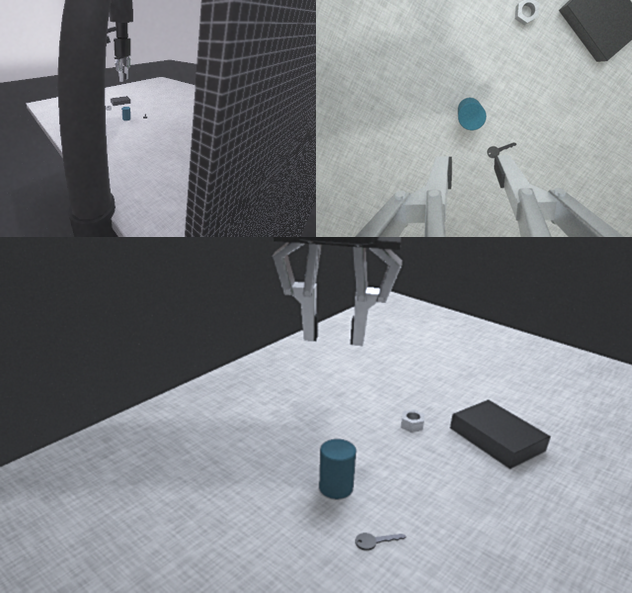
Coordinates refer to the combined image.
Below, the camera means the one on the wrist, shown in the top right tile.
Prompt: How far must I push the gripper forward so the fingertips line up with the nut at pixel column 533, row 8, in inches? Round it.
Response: 6in

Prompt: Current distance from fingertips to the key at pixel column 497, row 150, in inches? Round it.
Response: 7in

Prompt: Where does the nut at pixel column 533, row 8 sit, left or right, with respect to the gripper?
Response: Right

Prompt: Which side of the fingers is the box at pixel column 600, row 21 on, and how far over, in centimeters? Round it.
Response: 17cm right

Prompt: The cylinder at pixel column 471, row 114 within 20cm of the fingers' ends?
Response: Yes

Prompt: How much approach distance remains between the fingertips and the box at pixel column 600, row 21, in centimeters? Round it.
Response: 15cm

